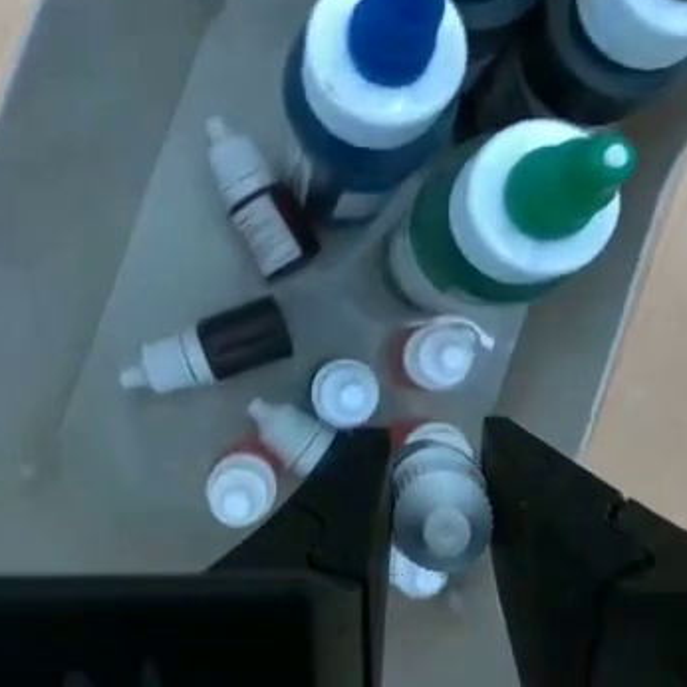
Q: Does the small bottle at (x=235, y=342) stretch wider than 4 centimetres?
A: No.
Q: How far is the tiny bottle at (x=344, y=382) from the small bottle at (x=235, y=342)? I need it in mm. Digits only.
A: 35
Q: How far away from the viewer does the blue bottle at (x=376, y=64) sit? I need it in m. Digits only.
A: 0.101
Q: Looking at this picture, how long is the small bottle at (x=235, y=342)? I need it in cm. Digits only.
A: 5.0
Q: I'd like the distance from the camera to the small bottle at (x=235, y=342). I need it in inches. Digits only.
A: 6.9
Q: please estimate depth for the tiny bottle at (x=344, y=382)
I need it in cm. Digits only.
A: 16.0
